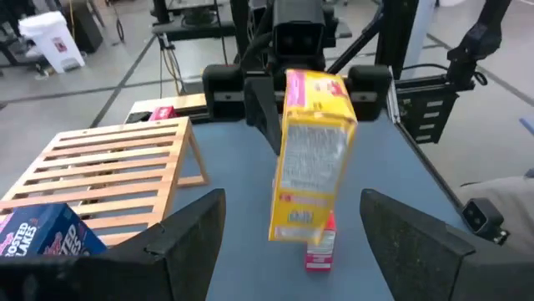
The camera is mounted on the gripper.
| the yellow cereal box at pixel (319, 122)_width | 41 mm |
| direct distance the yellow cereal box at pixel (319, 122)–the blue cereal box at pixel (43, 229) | 204 mm |
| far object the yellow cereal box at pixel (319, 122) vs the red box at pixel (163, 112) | the red box |
